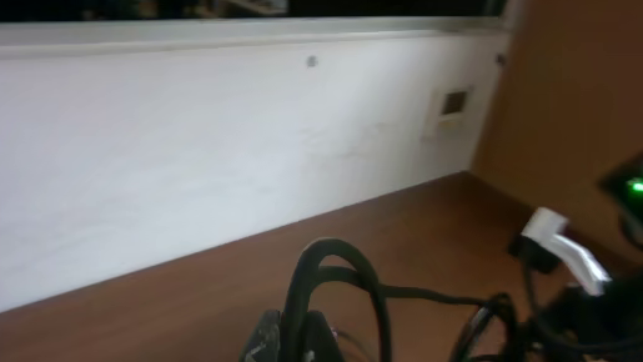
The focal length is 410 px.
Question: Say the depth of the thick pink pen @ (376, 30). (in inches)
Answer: Not in view.

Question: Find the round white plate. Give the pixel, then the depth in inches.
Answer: Round white plate not found.

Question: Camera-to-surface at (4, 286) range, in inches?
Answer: Approximately 22 in.

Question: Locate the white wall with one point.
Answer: (149, 150)

